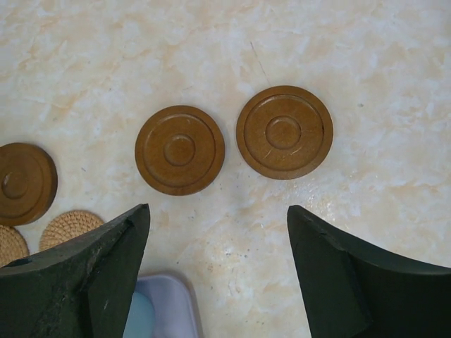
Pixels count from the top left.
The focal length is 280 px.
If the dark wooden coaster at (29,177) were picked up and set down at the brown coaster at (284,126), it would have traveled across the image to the right.
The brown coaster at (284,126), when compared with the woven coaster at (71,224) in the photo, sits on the right.
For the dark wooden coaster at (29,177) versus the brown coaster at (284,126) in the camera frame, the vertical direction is down.
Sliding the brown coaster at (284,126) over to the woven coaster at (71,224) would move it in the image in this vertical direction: down.
